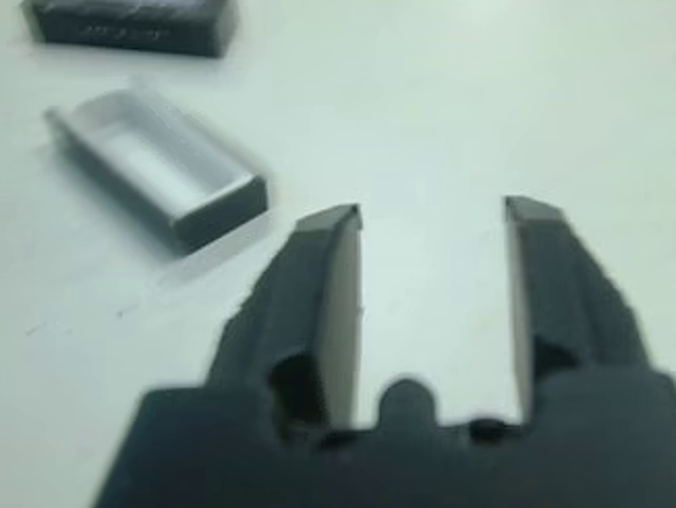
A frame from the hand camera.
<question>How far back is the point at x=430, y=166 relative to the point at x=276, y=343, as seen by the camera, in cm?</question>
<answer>about 23.7 centimetres</answer>
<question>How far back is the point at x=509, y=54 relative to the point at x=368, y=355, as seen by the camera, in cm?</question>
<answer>about 15.6 centimetres</answer>
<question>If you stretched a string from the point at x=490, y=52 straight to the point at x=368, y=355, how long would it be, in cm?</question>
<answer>about 25.2 centimetres</answer>
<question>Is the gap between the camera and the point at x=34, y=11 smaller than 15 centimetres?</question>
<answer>no</answer>
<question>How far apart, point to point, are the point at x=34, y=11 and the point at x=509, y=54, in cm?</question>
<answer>about 28.7 centimetres</answer>
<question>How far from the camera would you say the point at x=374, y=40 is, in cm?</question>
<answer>about 40.7 centimetres</answer>
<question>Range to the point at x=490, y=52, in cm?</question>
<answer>about 39.9 centimetres</answer>
